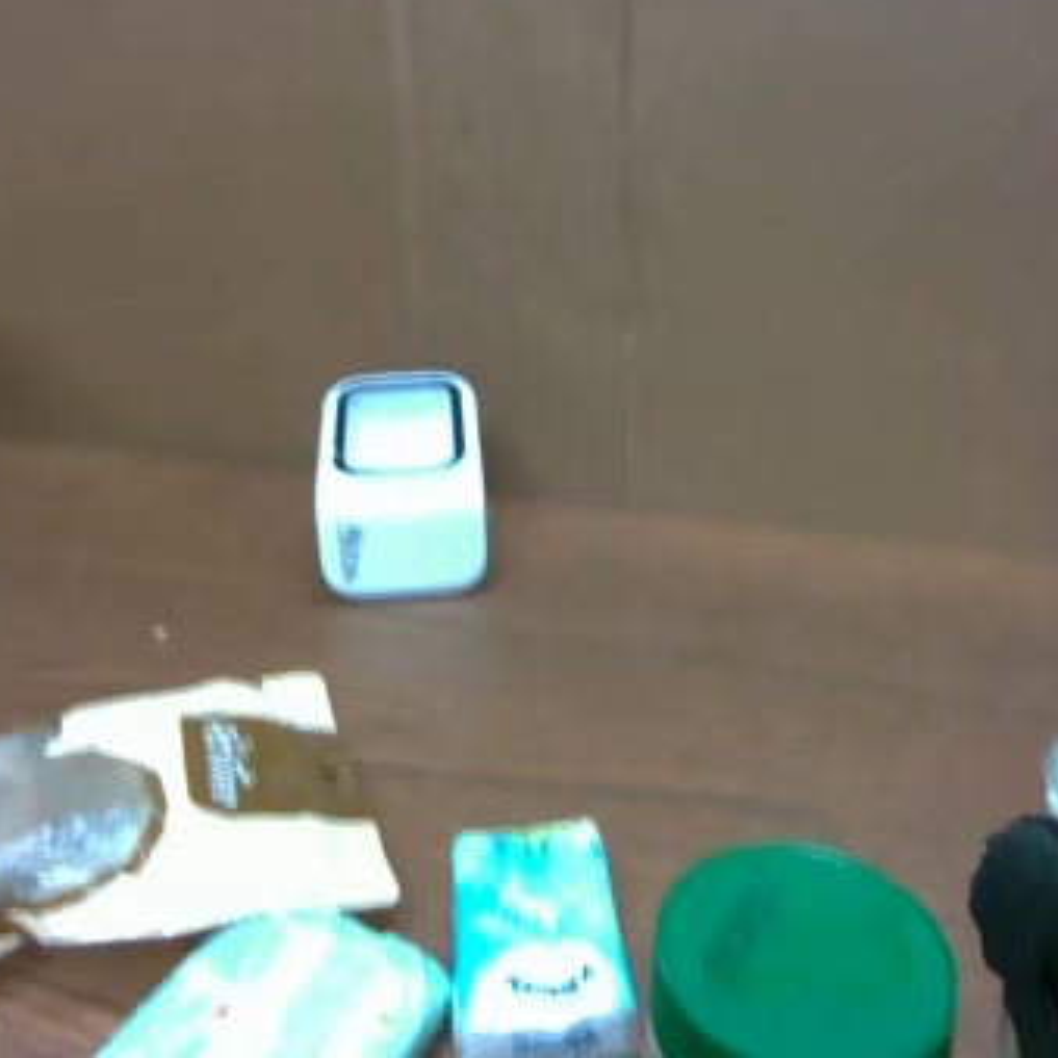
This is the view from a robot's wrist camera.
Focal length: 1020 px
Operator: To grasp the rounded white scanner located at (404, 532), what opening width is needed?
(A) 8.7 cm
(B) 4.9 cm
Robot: (A)
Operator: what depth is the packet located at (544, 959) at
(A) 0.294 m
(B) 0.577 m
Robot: (A)
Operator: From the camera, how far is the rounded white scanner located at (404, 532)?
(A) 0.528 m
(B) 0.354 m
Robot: (A)
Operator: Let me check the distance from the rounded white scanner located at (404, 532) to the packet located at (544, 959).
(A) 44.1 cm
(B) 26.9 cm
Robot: (B)
